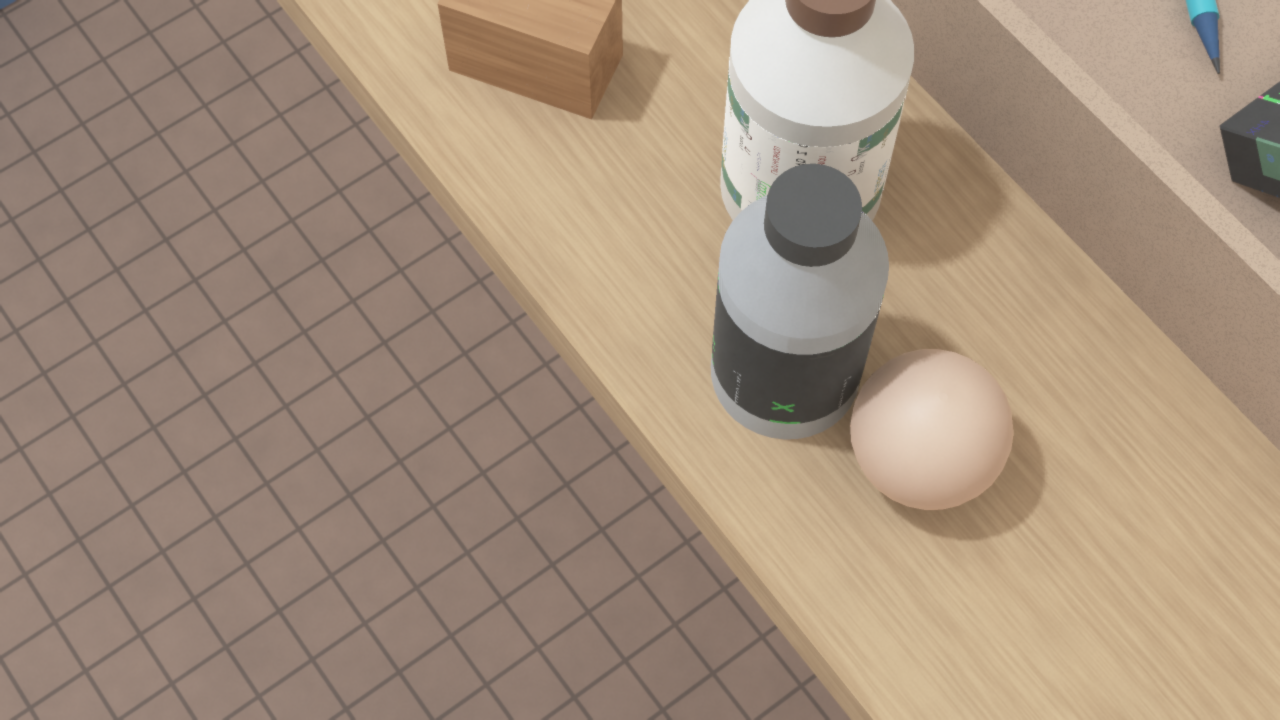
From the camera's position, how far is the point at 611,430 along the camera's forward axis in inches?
63.37

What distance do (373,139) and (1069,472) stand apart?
117.6cm

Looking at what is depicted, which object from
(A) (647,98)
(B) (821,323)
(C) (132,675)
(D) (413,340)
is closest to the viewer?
(B) (821,323)

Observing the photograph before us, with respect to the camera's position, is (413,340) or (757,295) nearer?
(757,295)

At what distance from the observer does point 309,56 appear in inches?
69.88

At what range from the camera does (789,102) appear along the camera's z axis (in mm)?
615

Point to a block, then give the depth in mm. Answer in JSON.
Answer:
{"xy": [537, 47], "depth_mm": 695}

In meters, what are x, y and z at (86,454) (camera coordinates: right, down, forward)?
(-0.489, 0.083, 1.601)

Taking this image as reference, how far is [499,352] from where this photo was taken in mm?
1642

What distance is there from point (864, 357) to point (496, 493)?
978 mm

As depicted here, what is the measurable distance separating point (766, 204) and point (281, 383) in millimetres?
1124

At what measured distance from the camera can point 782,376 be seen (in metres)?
0.62

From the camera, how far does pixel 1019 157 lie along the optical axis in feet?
2.30

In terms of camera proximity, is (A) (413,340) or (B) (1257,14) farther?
(A) (413,340)

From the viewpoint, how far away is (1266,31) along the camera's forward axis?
740 millimetres

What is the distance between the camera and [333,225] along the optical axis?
1.70 metres

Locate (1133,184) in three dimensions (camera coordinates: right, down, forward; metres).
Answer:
(0.175, -0.062, 0.645)

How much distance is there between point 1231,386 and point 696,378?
0.647 feet
